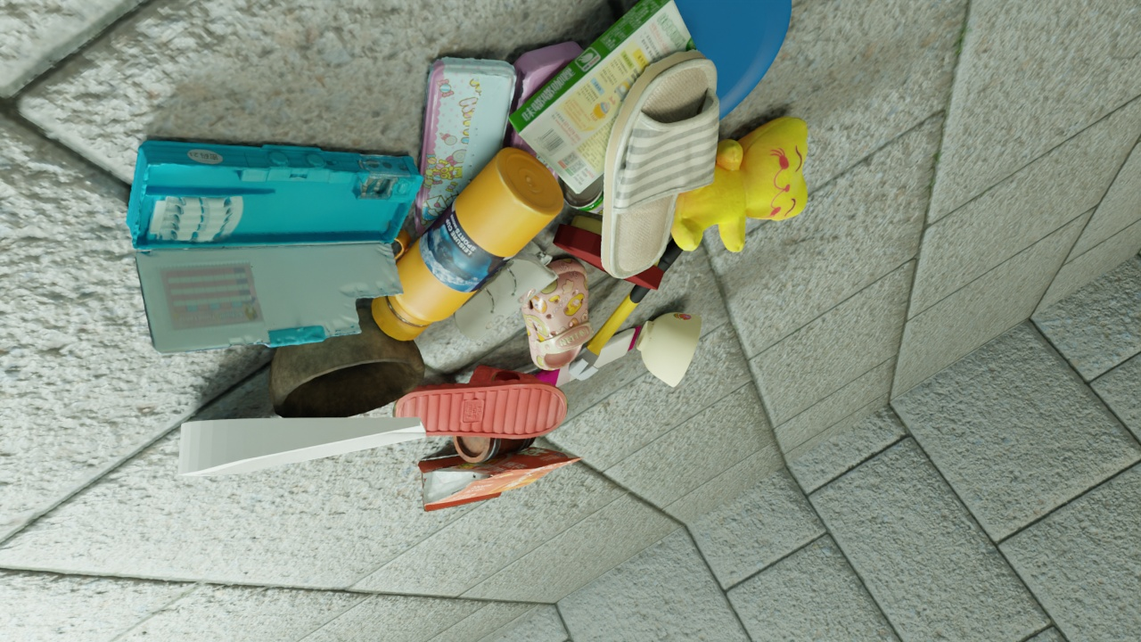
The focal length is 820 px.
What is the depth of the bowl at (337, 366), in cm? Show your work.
Opposite edges: (279, 416), (412, 341)
Actual size ~ 16.4 cm
Size in pixels = sqrt((412 - 279)**2 + (416 - 341)**2) = 153 px
Distance = focal length * actual size / size in pixels = 820 * 16.4 / 153 = 87.9 cm
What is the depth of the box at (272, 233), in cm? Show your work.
Opposite edges: (126, 218), (406, 218)
Actual size ~ 23.7 cm
Size in pixels = 406 - 126 = 280 px
Distance = focal length * actual size / size in pixels = 820 * 23.7 / 280 = 69.4 cm
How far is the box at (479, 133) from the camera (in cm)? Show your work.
Opposite edges: (576, 43), (416, 235)
Actual size ~ 23.4 cm
Size in pixels = sqrt((576 - 416)**2 + (235 - 43)**2) = 250 px
Distance = focal length * actual size / size in pixels = 820 * 23.4 / 250 = 76.8 cm
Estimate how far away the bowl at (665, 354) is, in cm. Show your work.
Opposite edges: (670, 312), (670, 386)
Actual size ~ 11.5 cm
Size in pixels = 386 - 312 = 74 px
Distance = focal length * actual size / size in pixels = 820 * 11.5 / 74 = 127.4 cm
